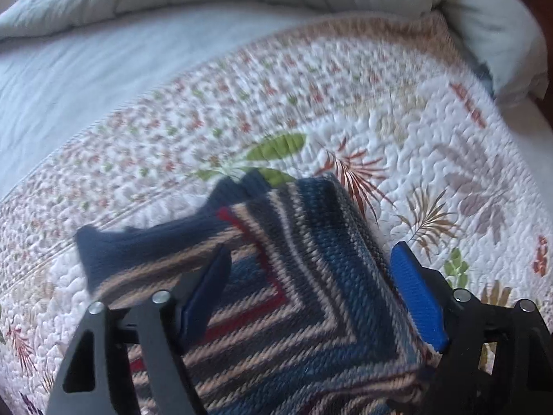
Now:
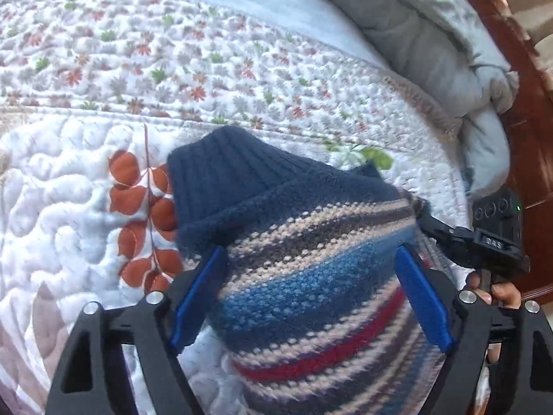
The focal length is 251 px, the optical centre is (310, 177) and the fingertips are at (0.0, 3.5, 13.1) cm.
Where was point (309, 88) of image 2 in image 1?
[178, 132]
